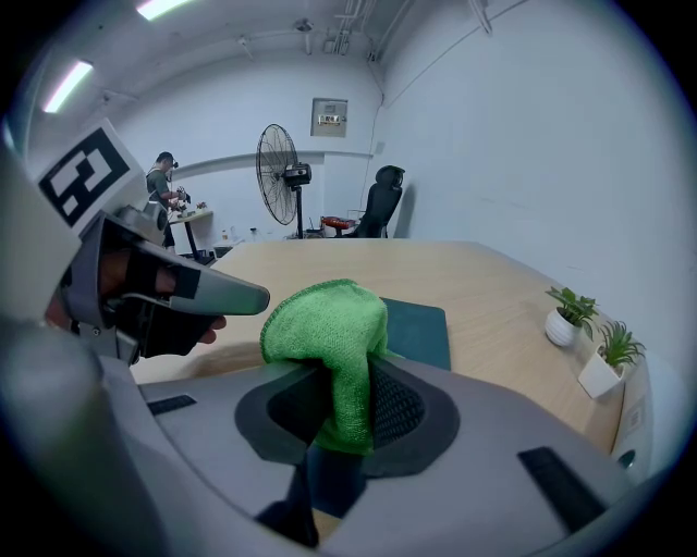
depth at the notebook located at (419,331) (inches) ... 6.4
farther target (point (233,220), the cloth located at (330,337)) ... point (233,220)
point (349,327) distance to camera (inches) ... 3.3
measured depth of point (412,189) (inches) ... 53.1
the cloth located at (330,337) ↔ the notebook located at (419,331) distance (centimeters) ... 12.3
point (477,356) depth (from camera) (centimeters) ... 15.0
